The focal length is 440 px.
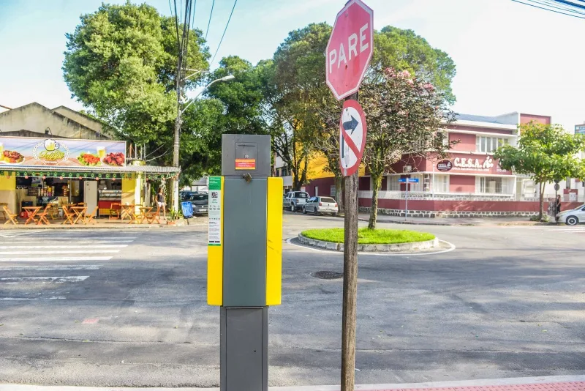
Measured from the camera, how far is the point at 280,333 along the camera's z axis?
5.92 meters

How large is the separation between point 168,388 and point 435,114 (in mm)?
13817

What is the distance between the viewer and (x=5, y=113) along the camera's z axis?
28.1 metres

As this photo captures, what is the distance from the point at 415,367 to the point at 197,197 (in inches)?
1064

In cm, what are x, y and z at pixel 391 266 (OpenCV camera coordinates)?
(248, 177, 1108)

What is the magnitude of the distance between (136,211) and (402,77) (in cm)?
1663

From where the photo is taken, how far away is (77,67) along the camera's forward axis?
28.4 metres

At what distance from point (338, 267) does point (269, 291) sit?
295 inches

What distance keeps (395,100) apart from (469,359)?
36.2ft

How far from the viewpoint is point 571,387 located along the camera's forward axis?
4.19m

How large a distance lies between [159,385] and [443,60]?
3787cm

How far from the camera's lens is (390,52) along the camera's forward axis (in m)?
26.9

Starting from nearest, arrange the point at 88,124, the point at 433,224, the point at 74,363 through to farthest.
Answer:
the point at 74,363
the point at 433,224
the point at 88,124

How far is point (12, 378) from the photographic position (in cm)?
431

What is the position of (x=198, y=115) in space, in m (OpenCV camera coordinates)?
(-6.13, -5.23, 28.89)

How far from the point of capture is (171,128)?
2789cm

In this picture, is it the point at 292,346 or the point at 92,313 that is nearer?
the point at 292,346

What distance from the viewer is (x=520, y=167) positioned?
28.3 meters

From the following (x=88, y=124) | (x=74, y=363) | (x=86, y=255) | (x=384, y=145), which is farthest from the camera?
(x=88, y=124)

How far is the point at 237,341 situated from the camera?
11.0 ft

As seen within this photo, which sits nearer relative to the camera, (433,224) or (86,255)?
(86,255)

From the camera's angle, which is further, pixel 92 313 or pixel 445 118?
pixel 445 118

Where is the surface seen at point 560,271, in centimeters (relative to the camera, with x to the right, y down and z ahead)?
(647, 183, 1069)
